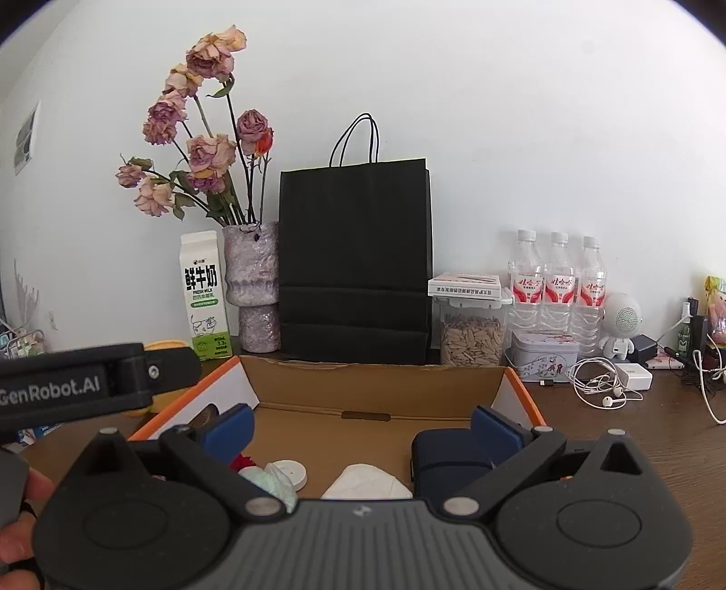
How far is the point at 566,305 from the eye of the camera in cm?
50.4

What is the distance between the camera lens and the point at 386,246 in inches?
19.78

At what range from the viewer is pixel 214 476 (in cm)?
6.4

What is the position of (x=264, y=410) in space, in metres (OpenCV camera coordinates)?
(-0.127, 0.105, 0.410)

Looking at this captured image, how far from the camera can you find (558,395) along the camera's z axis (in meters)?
0.422

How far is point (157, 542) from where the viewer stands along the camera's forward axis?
0.131 feet

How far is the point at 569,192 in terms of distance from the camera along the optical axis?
492 millimetres

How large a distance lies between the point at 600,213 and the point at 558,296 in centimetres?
19.1

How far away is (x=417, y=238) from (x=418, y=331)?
143mm

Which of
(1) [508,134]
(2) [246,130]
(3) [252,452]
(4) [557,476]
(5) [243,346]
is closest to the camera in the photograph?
(4) [557,476]

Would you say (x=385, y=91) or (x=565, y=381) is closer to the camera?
(x=565, y=381)

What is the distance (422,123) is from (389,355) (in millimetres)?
422

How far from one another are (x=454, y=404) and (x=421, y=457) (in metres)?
0.114

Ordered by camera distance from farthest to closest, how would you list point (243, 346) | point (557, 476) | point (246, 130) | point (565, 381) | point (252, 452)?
point (243, 346), point (565, 381), point (246, 130), point (252, 452), point (557, 476)

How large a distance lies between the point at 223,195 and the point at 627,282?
30.07 inches

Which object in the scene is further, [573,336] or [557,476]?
[573,336]

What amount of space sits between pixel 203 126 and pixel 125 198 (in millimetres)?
359

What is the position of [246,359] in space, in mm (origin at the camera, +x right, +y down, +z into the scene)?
(-147, 39, 405)

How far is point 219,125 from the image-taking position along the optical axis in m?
0.625

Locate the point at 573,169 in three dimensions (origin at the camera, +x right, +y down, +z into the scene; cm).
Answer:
(38.0, -28.7, 47.7)

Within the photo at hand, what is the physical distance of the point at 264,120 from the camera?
0.429m

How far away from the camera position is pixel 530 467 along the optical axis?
0.068m

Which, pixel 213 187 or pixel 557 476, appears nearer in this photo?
pixel 557 476
